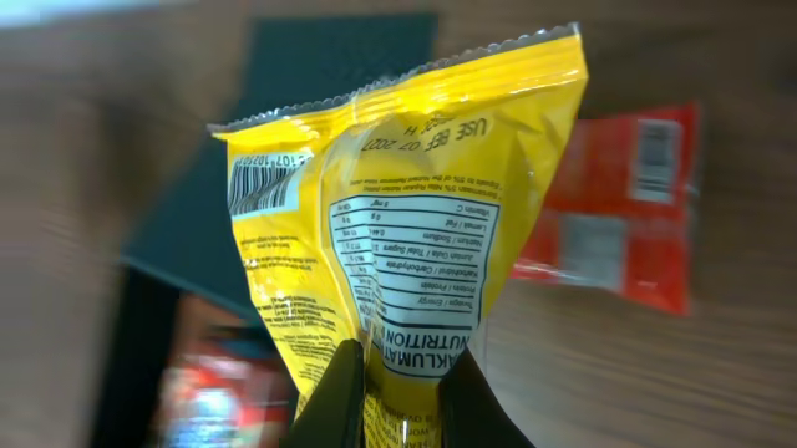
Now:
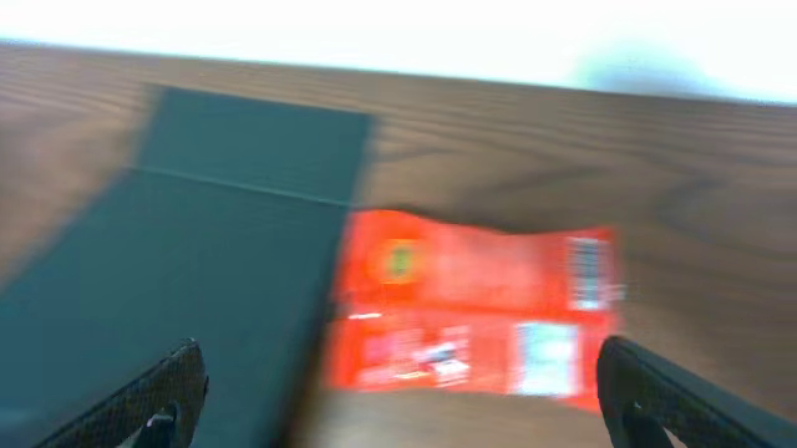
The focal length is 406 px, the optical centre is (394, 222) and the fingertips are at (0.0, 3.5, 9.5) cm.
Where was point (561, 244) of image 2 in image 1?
[632, 128]
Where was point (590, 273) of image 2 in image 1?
[659, 160]
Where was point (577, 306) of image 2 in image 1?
[639, 196]
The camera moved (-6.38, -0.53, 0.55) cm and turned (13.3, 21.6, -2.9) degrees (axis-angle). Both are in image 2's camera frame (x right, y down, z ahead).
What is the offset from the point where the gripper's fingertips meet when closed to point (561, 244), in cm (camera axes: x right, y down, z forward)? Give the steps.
Match in image 1: (632, 128)
Lens distortion: small
With the camera's turn undone = (632, 128) rotated by (-13.3, -21.6, 2.9) degrees = (455, 237)
Disparity in x = 455 - 561 = -106 px
Pixels from centre = 455 - 394 = 61 px
Depth = (focal length × move right - pixels from centre × move ahead) / disparity = (406 × (-6.38) - 61 × 0.55) / (-106) = (-2590.28 - 33.55) / (-106) = -2623.83 / (-106) = 24.8 cm
Right of the camera = (x - centre x) × depth / focal length = (561 - 394) × 24.8 / 406 = 10.2 cm
Down from the camera = (y - centre y) × depth / focal length = (244 - 222) × 24.8 / 406 = 1.3 cm
From the fingertips = (right, down, depth) - fingertips = (10.2, 1.3, 24.8) - (0.0, 3.5, 9.5) = (10.2, -2.2, 15.3) cm
Is that point where the fingertips would close? no
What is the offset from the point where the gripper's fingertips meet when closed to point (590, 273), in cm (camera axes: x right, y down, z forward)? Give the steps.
Match in image 1: (659, 160)
Lens distortion: small
With the camera's turn undone = (659, 160) rotated by (-13.3, -21.6, 2.9) degrees = (476, 266)
Disparity in x = 476 - 590 = -114 px
Pixels from centre = 476 - 394 = 82 px
Depth = (focal length × move right - pixels from centre × move ahead) / disparity = (406 × (-6.38) - 82 × 0.55) / (-114) = (-2590.28 - 45.1) / (-114) = -2635.38 / (-114) = 23.1 cm
Right of the camera = (x - centre x) × depth / focal length = (590 - 394) × 23.1 / 406 = 11.2 cm
Down from the camera = (y - centre y) × depth / focal length = (273 - 222) × 23.1 / 406 = 2.9 cm
From the fingertips = (right, down, depth) - fingertips = (11.2, 2.9, 23.1) - (0.0, 3.5, 9.5) = (11.2, -0.6, 13.6) cm
Is that point where the fingertips would close? no
